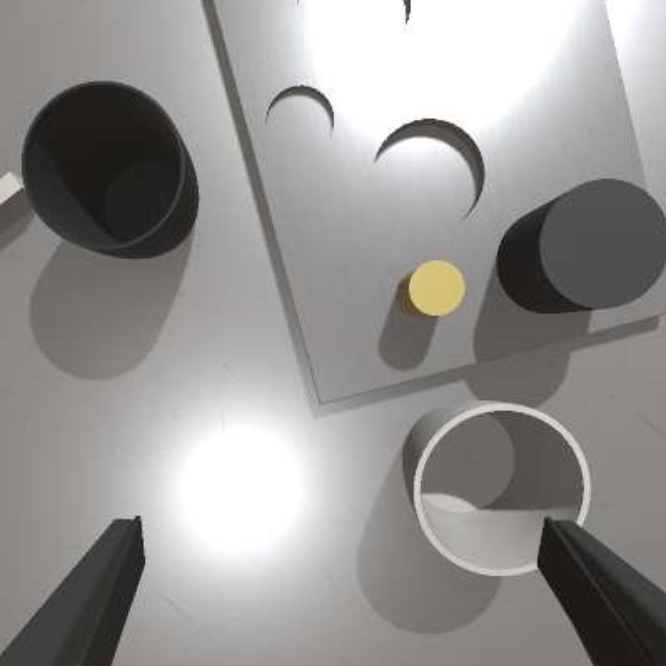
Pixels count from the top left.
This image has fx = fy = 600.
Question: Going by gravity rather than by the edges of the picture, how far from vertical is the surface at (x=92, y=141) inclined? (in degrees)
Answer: 6

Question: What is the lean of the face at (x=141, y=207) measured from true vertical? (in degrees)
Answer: 90

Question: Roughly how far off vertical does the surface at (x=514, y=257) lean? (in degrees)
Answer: 0

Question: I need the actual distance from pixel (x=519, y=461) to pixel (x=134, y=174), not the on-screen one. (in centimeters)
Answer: 21

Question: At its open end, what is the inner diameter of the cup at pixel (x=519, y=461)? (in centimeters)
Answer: 6

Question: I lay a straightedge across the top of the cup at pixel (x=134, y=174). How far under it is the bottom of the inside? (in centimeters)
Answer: 6

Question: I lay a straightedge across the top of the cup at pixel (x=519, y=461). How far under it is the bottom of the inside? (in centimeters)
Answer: 5

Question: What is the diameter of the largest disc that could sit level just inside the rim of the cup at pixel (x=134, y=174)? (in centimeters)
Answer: 5

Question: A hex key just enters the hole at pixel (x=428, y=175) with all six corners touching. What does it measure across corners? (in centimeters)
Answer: 5

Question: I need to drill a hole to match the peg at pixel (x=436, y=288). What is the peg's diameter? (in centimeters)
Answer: 2

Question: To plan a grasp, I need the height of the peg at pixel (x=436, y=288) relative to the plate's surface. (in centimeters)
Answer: 3

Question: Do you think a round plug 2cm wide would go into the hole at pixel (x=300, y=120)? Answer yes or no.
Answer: Yes

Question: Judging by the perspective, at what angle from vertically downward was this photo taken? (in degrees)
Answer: 3

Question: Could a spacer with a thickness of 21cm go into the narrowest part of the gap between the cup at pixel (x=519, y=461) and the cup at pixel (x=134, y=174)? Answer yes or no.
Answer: No

